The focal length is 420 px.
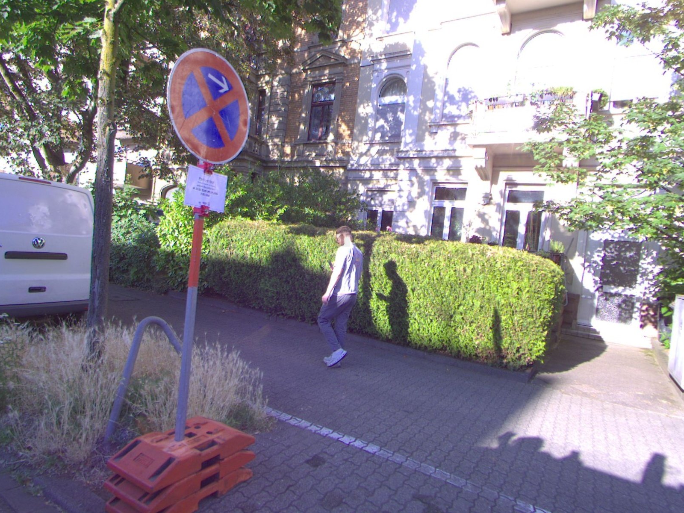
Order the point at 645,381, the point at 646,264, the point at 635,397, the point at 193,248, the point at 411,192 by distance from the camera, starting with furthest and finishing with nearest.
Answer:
the point at 411,192
the point at 646,264
the point at 193,248
the point at 645,381
the point at 635,397

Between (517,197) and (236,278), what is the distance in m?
12.5

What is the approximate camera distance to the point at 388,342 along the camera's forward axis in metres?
6.91

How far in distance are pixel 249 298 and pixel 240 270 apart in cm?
54

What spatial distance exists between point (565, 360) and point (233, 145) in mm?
7416

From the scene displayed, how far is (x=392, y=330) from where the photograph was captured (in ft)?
21.7

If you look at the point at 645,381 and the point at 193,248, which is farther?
the point at 193,248

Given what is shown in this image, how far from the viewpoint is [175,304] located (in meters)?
8.92

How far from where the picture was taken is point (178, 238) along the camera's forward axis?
9.30 m

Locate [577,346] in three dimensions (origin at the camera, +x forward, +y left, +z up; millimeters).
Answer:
(9188, -5158, -1887)

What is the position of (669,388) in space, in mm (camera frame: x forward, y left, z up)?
(6244, -4881, -1897)

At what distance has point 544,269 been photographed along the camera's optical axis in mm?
5757

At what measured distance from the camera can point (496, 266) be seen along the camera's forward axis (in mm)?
5734

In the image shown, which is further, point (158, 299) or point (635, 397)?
point (158, 299)

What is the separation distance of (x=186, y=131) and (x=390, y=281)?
15.2ft

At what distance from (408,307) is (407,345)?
0.70 metres

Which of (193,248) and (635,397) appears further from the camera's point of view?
(193,248)

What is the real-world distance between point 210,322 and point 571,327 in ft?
28.9

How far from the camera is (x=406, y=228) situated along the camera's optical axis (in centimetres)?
1323

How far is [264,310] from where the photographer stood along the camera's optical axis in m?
8.21

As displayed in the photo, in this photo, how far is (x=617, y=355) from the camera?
28.4ft

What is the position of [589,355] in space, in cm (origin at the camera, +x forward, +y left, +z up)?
(832, -491, -189)

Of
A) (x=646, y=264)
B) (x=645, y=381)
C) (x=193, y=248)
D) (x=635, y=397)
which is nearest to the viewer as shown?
(x=635, y=397)
